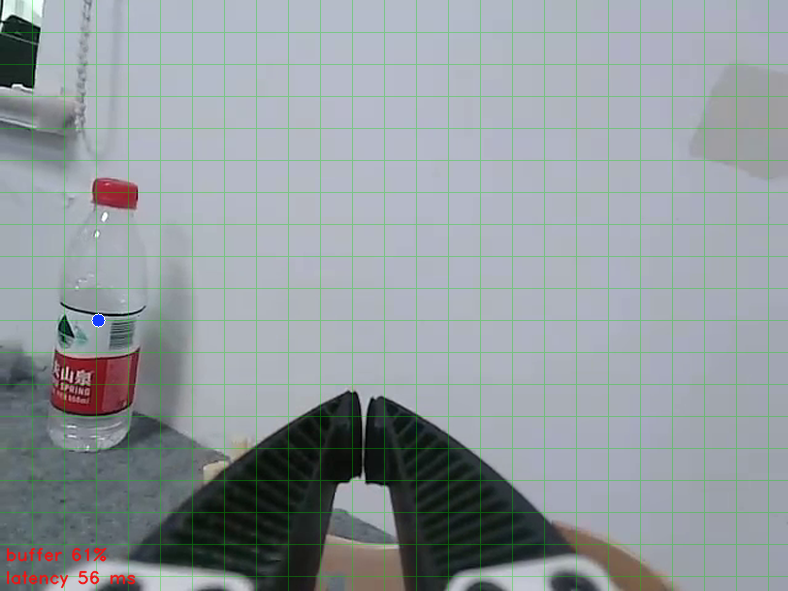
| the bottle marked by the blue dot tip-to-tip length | 22.3cm |
